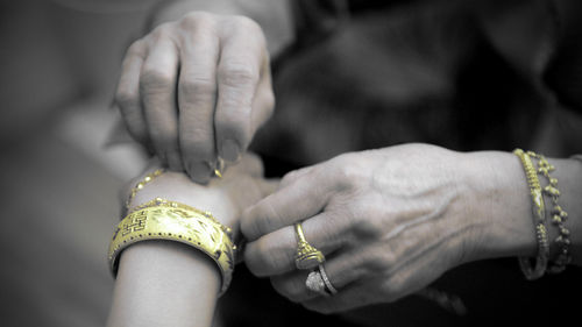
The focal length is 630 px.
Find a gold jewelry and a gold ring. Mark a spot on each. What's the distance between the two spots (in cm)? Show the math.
Gold jewelry: pixel (537, 220), depth ~ 32.0 cm
Gold ring: pixel (306, 251), depth ~ 30.1 cm
Gap across the image ~ 11.8 cm
Depth gap = 32.0 - 30.1 = 1.9 cm
Distance = sqrt(gap across the image**2 + depth gap**2) = sqrt(11.8**2 + 1.9**2) = 12.0 cm
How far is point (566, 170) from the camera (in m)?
0.33
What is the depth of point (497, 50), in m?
0.43
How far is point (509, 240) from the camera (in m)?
0.32
